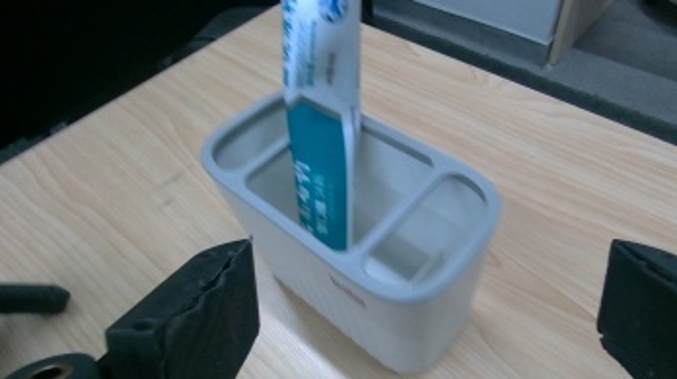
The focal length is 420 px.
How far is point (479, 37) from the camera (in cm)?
145.8
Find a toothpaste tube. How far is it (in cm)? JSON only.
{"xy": [321, 22], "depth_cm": 17.6}
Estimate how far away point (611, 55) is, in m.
1.38
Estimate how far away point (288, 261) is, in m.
0.22
